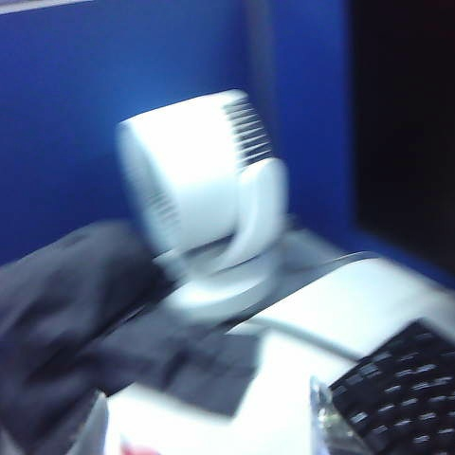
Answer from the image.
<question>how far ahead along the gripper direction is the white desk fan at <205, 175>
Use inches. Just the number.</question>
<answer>16.3</answer>
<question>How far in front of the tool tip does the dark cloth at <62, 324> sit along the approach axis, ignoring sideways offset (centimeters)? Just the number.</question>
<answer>27.9</answer>
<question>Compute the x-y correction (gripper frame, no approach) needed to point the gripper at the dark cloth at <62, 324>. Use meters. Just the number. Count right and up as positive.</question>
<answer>(-0.198, -0.256)</answer>
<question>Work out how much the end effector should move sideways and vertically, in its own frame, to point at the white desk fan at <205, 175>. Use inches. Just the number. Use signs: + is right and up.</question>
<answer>(-2.0, -5.5)</answer>
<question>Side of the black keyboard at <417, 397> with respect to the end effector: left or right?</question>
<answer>right</answer>
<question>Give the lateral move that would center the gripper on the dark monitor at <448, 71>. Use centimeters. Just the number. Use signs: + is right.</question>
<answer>14.3</answer>
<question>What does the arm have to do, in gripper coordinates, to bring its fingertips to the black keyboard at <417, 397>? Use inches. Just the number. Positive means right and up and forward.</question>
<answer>(6.2, -10.0, 7.6)</answer>
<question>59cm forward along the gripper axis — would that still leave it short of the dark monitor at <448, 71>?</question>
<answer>no</answer>
